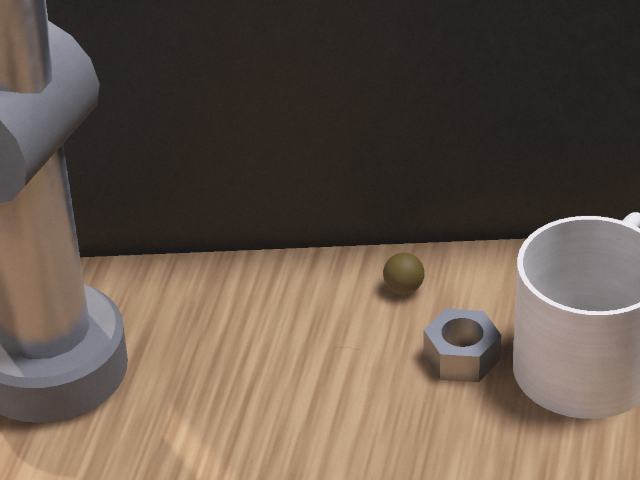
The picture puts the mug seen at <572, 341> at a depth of 1037 mm.
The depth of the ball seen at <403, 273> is 1139 mm.
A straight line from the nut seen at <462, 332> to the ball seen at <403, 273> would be 53 mm long.
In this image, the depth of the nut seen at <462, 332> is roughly 1116 mm.
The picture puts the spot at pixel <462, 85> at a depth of 1115 mm.
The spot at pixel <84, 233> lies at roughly 1180 mm from the camera.
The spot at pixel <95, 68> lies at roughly 1101 mm from the camera.
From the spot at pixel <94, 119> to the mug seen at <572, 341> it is 308 mm.
